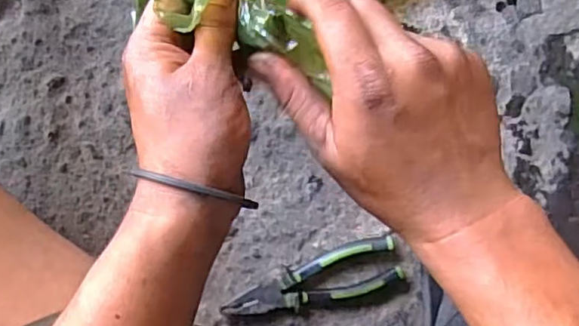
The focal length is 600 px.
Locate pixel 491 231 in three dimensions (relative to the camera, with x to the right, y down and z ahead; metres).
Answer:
(0.090, 0.029, 0.291)

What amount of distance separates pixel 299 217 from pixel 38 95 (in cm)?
31.3

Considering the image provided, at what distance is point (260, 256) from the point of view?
2.175 feet

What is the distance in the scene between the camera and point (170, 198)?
281mm

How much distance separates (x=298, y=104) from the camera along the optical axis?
1.006ft

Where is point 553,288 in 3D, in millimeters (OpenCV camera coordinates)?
(113, 53, 286)

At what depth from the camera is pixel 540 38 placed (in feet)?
2.178

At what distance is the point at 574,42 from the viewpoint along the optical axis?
67.0 centimetres

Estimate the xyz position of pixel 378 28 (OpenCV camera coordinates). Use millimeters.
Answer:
(42, -65, 288)

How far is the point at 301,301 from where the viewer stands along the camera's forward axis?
0.647 metres

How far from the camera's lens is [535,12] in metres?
0.661

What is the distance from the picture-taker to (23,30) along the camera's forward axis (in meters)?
0.618

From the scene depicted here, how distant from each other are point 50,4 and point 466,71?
1.614 ft

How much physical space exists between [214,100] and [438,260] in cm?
13.0

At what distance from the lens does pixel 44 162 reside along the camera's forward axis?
2.085 feet

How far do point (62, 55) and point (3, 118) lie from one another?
0.310ft
